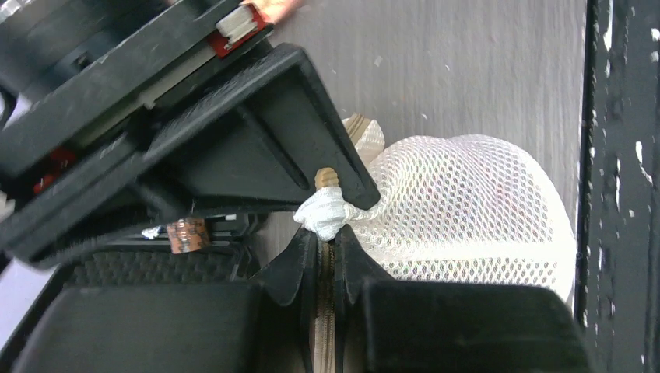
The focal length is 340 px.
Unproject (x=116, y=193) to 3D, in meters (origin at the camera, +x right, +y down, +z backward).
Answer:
(-0.060, 0.001, -0.093)

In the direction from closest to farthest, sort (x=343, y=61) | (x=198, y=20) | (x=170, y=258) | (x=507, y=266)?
(x=198, y=20), (x=507, y=266), (x=343, y=61), (x=170, y=258)

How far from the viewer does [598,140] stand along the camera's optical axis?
271 mm

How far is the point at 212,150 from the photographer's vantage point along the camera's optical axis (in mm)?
110

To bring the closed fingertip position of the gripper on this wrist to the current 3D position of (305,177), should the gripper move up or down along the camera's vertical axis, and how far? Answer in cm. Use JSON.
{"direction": "up", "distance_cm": 2.2}

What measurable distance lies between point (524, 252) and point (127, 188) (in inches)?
6.45

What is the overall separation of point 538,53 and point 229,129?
11.58 inches

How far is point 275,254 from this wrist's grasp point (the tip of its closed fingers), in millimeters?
279

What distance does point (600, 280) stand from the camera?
274 mm

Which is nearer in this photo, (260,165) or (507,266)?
(260,165)

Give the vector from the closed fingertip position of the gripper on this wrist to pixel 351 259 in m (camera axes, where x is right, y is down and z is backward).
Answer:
(0.009, 0.003, 0.052)

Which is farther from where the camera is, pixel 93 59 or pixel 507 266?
pixel 507 266

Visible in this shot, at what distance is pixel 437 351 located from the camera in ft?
0.099

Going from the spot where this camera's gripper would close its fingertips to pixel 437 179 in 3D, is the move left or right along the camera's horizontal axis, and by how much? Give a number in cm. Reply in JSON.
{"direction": "right", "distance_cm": 5.4}

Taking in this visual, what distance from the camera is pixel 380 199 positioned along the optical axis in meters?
0.148

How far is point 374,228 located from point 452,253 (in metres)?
0.039

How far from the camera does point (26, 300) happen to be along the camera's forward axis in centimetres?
53.0

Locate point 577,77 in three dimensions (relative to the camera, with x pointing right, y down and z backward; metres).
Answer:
(0.206, -0.092, -0.276)

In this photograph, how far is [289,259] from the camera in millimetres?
97

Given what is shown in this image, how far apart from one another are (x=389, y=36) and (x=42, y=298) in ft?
1.834

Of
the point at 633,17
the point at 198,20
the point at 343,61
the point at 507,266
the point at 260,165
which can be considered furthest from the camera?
the point at 343,61

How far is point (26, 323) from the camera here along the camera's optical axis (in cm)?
43.1

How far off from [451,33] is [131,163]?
315 mm

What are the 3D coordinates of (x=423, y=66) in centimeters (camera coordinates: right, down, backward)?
(9.2, -12.0, -32.9)

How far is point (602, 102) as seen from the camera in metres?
0.269

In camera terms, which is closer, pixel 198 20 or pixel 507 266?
pixel 198 20

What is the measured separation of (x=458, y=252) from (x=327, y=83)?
10.77 inches
